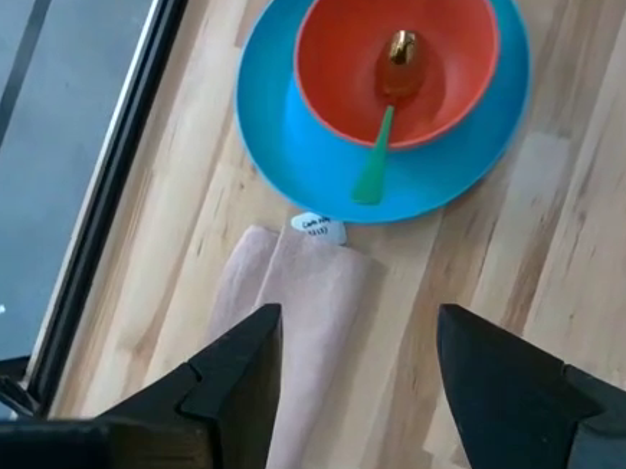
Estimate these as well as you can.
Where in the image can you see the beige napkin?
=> (301, 322)
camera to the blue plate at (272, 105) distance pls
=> 444 millimetres.
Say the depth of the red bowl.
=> 381 millimetres.
